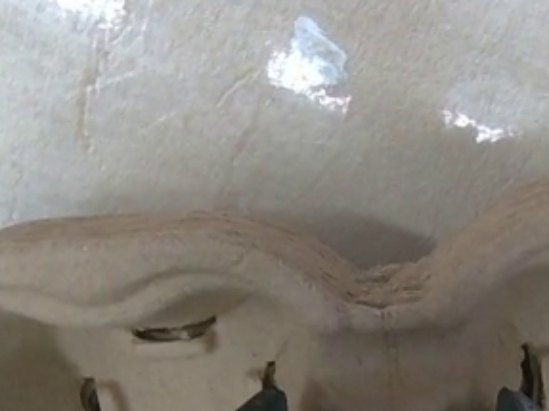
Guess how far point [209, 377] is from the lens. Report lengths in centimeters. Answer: Maybe 18.5 cm.
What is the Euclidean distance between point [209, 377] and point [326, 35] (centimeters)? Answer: About 8.9 cm, straight-line.
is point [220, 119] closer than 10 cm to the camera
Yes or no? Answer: No
